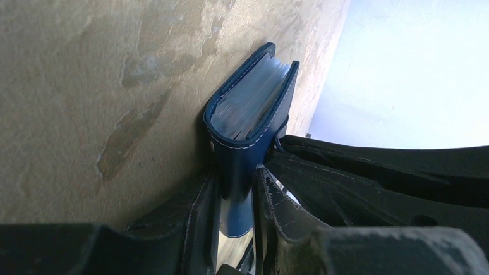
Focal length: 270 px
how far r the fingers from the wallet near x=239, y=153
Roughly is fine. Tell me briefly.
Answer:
About 3 centimetres straight-line.
